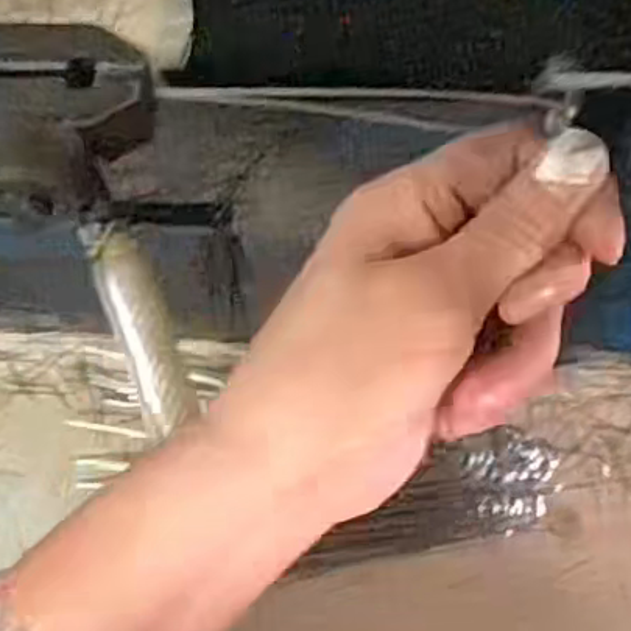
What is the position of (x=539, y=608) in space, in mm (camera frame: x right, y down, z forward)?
(97, 129, 389)

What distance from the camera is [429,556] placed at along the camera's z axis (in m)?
0.393

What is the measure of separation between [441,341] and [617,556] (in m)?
0.216

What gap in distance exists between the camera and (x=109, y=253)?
275 millimetres

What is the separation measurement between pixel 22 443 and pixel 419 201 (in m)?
0.245

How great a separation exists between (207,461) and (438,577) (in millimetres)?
200

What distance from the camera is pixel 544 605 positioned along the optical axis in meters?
0.389

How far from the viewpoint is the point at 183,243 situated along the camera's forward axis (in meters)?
0.382

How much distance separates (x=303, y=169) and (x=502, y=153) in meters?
0.150

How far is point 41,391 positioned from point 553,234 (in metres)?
0.259

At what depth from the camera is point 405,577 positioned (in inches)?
15.46

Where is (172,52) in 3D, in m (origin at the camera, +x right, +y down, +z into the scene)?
(-0.069, -0.124, 0.433)

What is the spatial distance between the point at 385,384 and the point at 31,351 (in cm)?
23.9

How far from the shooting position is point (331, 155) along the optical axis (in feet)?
1.275

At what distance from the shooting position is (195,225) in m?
0.383

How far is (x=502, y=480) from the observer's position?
0.381 m

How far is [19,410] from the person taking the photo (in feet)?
1.327

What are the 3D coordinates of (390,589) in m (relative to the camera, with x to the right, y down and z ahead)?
(0.033, 0.123, 0.391)
